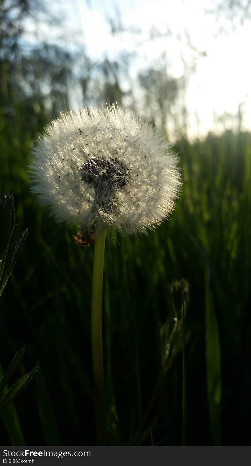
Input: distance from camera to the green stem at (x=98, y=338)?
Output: 16.1 centimeters
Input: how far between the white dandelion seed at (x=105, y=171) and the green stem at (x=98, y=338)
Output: 5.3 centimeters
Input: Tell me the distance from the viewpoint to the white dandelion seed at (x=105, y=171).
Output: 16.8 centimeters
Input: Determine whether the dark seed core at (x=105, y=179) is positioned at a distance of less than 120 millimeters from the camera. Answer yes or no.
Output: No
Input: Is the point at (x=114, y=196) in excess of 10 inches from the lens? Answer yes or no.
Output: No
